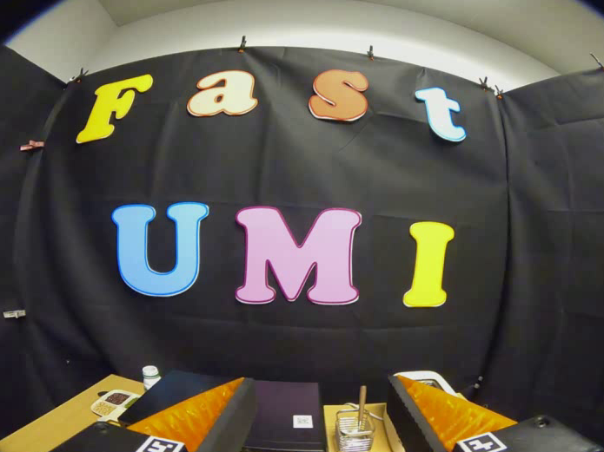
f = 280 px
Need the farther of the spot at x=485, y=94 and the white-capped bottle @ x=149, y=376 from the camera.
The spot at x=485, y=94.
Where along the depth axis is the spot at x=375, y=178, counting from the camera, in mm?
794 millimeters.
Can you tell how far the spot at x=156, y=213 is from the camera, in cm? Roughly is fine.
76 centimeters.
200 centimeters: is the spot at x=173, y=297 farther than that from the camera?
Nope.
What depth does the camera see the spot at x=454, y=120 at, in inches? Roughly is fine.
33 inches.
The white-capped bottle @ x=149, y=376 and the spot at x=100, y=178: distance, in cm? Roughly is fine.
73 centimeters.
